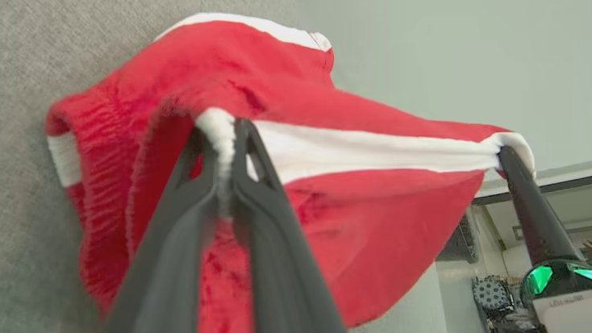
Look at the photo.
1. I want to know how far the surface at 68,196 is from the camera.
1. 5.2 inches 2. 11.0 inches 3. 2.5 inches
1
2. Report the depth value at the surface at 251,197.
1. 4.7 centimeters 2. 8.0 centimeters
2
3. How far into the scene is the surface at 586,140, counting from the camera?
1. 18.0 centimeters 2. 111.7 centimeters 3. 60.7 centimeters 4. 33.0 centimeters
2
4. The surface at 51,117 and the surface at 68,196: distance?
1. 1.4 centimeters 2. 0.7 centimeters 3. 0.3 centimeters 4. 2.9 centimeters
4
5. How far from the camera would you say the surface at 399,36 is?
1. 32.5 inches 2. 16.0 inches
1
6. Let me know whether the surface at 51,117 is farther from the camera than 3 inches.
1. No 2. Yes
2
